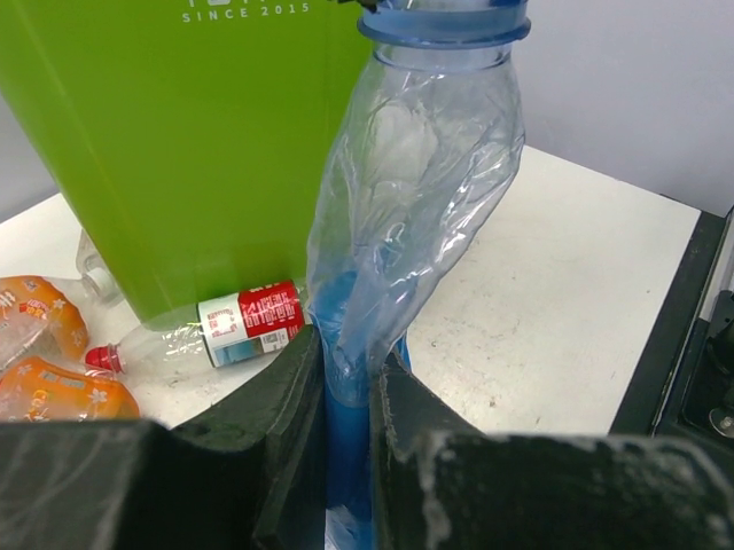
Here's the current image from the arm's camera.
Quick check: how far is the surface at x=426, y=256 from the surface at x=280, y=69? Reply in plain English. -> The distance from the surface at x=426, y=256 to the surface at x=280, y=69 is 277 millimetres.
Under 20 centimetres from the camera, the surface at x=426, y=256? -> Yes
